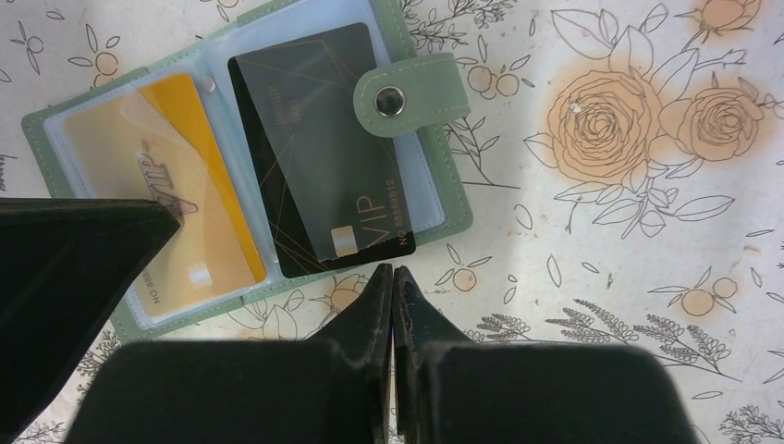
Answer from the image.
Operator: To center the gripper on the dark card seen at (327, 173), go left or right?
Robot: Left!
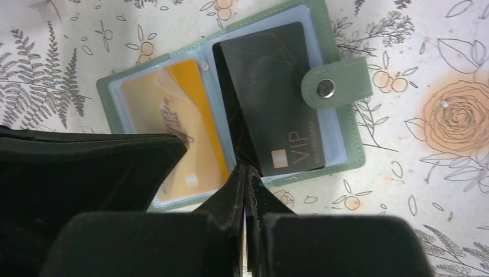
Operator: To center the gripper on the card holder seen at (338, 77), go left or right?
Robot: Right!
